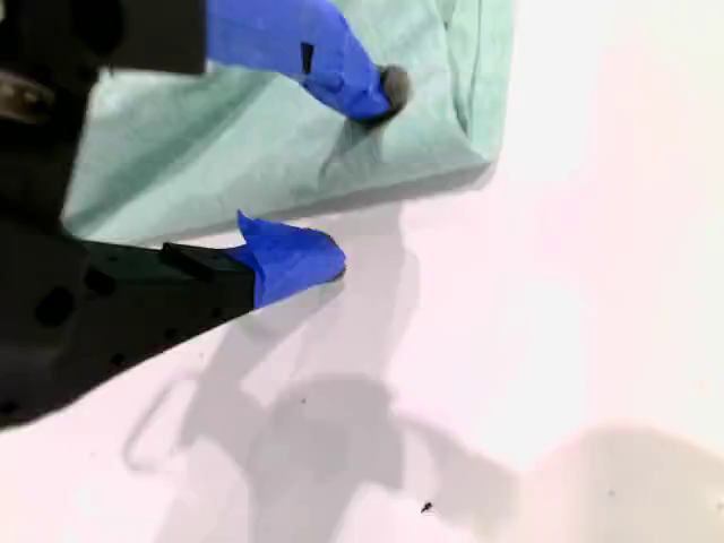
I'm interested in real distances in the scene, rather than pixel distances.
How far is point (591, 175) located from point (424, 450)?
0.284 ft

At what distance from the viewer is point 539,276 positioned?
0.120 metres

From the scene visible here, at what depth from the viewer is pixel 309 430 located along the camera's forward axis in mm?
146

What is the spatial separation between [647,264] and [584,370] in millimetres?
30

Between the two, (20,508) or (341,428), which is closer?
(341,428)

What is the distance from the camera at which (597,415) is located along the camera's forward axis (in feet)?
0.357

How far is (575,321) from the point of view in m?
0.115

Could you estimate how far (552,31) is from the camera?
13.0 cm

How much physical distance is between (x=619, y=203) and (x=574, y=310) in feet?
0.096

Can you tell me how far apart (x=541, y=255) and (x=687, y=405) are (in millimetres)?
45

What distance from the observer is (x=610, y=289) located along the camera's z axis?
112 millimetres

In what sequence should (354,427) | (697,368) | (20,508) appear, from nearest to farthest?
(697,368)
(354,427)
(20,508)

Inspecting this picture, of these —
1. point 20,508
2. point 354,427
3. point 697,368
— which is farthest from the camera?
point 20,508

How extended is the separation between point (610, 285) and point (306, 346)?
90 mm

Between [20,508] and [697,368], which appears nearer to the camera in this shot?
[697,368]

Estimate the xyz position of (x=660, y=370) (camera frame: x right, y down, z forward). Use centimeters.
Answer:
(5.7, 2.5, 10.4)

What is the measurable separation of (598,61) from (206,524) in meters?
0.186

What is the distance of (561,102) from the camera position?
125 millimetres

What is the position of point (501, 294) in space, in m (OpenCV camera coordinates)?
(0.029, 0.009, 0.124)

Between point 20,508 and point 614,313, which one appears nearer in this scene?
point 614,313

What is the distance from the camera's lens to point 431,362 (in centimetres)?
13.1

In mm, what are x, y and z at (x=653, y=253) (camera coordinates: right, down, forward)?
(58, -2, 109)

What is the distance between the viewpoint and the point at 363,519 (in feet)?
0.433
